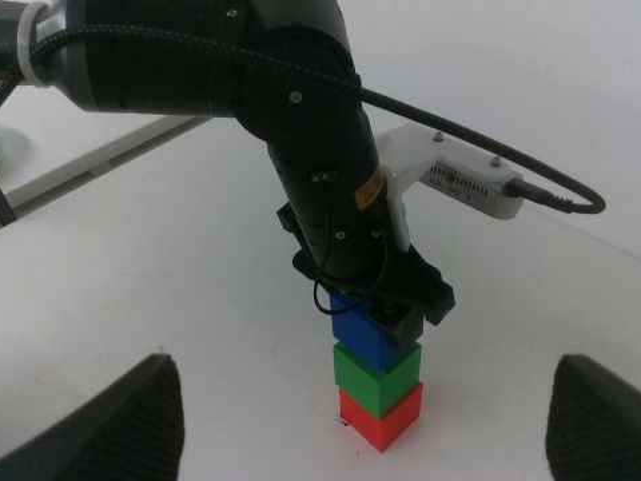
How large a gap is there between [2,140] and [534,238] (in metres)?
0.731

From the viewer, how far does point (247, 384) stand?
0.559m

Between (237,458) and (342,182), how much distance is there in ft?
1.008

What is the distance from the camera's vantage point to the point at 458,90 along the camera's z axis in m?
0.719

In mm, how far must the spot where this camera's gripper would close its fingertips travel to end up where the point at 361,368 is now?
335

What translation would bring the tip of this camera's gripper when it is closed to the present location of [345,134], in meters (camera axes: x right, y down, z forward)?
(0.003, -0.081, 0.156)

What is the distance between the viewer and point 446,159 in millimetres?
366

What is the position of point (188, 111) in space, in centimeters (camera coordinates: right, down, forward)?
(-5.6, -5.5, 25.9)

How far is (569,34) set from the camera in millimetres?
592

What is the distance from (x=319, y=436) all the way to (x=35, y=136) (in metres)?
0.627

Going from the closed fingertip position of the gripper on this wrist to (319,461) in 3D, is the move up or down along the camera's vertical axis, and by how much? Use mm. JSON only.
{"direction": "down", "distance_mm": 151}

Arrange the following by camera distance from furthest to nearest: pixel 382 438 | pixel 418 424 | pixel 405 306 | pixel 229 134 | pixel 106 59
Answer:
pixel 229 134 → pixel 418 424 → pixel 382 438 → pixel 405 306 → pixel 106 59

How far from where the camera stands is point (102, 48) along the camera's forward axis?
239mm

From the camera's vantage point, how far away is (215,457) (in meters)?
0.507

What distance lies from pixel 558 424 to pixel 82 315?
59.0 centimetres

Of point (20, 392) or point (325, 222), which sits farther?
point (20, 392)

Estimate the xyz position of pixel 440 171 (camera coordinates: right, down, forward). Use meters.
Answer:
(0.074, -0.042, 0.372)

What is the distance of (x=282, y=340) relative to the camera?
59.5 cm

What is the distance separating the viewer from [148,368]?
0.358 ft

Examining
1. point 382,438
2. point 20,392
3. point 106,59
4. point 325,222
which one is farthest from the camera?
point 20,392

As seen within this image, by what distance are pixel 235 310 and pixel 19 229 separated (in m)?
0.304

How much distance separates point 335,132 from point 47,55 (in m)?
0.122

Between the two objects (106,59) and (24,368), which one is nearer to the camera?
(106,59)

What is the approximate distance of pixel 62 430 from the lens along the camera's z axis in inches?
3.44

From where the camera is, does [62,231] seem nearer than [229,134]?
Yes

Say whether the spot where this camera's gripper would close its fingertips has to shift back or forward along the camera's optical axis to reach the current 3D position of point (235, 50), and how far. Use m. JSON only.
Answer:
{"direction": "forward", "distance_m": 0.123}

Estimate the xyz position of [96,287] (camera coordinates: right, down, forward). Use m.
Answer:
(-0.241, 0.051, 0.654)
